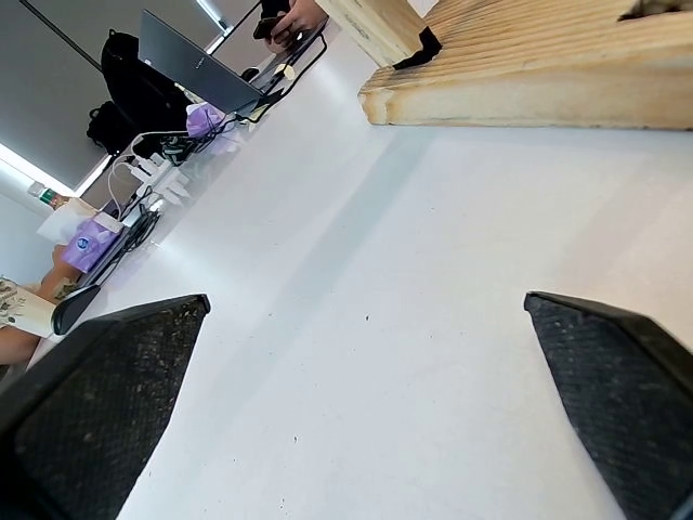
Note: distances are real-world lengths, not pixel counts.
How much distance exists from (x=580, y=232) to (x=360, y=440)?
9.7 cm

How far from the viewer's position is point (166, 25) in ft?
1.931

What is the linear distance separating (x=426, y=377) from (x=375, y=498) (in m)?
0.038

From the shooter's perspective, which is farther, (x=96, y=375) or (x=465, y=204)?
(x=465, y=204)

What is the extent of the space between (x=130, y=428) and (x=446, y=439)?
7.7 centimetres

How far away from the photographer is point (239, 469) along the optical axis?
13.4 centimetres

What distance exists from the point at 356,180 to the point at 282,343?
4.64 inches

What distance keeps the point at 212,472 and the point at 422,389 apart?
0.103 metres

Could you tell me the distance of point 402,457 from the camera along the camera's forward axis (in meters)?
0.097

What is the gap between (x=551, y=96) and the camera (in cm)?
13.3

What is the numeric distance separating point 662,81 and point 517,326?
88 millimetres

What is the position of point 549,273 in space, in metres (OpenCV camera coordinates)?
(0.060, -0.002, 0.102)

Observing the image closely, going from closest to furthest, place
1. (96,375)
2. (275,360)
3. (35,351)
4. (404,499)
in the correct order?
(96,375) < (404,499) < (275,360) < (35,351)

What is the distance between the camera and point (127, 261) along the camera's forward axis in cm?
60.6

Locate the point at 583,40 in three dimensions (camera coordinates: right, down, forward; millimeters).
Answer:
(84, -90, 121)

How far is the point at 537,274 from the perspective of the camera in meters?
0.105

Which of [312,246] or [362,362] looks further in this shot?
[312,246]

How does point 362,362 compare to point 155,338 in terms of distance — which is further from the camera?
point 362,362

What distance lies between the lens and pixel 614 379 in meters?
0.063

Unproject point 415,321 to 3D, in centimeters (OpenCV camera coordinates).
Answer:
(2.2, 1.5, 12.4)

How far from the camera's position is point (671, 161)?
0.329ft

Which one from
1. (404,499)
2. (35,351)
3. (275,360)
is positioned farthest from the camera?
(35,351)

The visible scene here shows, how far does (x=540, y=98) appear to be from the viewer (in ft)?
0.451
